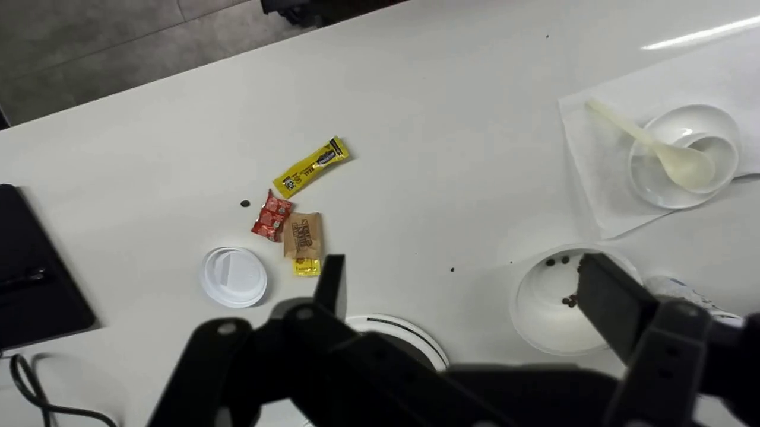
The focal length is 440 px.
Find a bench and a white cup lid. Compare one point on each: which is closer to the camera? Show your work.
Bench: at (439, 154), depth ≈ 52.5 cm
White cup lid: at (238, 277), depth ≈ 60.6 cm
Compare the depths: 52.5 < 60.6
Answer: bench
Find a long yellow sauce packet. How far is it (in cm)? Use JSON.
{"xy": [312, 168], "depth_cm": 53.5}
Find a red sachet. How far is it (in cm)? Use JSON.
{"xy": [272, 217], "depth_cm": 56.4}
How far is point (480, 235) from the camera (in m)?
0.557
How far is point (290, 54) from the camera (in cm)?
50.4
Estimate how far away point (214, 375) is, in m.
0.092
